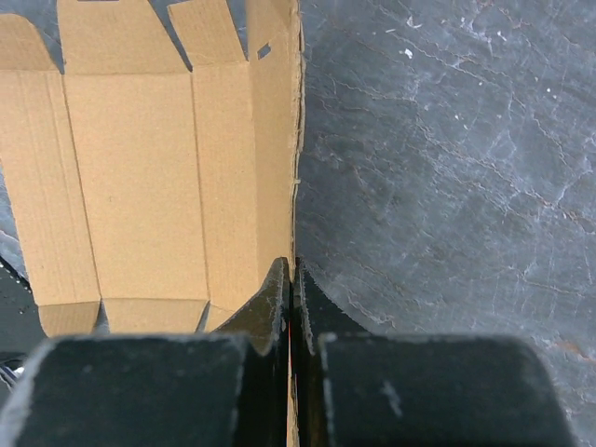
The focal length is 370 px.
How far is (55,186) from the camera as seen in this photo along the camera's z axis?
25.5 cm

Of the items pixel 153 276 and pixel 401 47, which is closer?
pixel 153 276

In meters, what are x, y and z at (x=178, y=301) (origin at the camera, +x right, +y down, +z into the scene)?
(-0.087, 0.057, 0.269)

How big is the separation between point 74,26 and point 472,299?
35.1 centimetres

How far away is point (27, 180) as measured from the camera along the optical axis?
0.253 meters

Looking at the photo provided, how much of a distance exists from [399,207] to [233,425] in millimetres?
276

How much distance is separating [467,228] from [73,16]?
0.320 m

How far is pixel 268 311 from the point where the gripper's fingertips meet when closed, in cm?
5.7

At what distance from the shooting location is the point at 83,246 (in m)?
0.264

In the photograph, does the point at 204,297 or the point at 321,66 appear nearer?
the point at 204,297

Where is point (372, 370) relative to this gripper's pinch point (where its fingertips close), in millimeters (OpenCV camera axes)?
(9, -5, -117)

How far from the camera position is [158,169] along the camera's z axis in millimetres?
253

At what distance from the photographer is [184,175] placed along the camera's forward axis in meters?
0.254

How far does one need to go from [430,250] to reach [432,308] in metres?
0.048

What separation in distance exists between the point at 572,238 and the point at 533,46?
15.9cm

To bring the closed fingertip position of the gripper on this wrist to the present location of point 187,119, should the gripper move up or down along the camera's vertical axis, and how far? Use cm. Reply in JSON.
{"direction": "up", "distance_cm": 9.0}

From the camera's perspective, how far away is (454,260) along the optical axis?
0.295 m

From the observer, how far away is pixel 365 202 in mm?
294

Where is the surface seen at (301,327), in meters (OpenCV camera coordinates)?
(0.001, 0.024, 0.085)

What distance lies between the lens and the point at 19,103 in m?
0.243

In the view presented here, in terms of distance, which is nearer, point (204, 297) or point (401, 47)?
point (204, 297)

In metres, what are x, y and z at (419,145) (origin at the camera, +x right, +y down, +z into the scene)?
(0.099, -0.063, 0.292)

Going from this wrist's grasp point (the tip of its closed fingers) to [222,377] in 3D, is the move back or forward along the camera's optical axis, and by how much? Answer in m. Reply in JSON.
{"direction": "back", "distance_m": 0.117}

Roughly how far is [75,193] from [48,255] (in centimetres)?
5.4

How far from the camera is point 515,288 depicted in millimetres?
296
